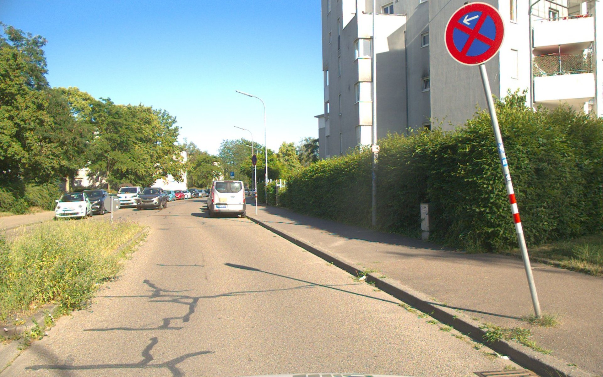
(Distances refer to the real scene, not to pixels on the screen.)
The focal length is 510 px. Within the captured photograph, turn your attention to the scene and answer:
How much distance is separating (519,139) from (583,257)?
8.82 ft

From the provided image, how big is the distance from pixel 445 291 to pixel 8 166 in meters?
32.3

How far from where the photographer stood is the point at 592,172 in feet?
36.8

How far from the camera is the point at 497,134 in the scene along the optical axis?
33.5 feet

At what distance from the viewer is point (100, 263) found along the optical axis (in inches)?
274

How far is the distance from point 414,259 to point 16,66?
27.0m

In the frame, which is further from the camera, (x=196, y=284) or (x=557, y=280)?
(x=196, y=284)

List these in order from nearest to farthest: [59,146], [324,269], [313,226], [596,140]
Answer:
[324,269] < [596,140] < [313,226] < [59,146]

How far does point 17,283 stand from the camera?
603cm

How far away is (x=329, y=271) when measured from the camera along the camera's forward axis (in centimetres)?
933

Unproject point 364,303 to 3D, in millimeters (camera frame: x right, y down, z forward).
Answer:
(777, 1507, 6792)

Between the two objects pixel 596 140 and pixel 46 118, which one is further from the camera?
pixel 46 118

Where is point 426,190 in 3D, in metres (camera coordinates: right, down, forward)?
(3.13, 0.11, 13.23)

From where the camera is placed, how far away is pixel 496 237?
9987 millimetres

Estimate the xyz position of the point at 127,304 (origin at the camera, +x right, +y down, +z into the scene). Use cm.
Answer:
(-239, 152, 678)

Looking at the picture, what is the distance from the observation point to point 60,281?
20.6 ft

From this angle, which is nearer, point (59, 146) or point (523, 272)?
point (523, 272)

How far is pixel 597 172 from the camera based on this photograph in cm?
1119

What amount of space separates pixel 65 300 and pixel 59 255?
22.9 inches

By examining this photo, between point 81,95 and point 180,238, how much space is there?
60711 millimetres

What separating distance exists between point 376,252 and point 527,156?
3.54 meters

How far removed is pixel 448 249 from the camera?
1070 centimetres

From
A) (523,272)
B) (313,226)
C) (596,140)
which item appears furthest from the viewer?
(313,226)
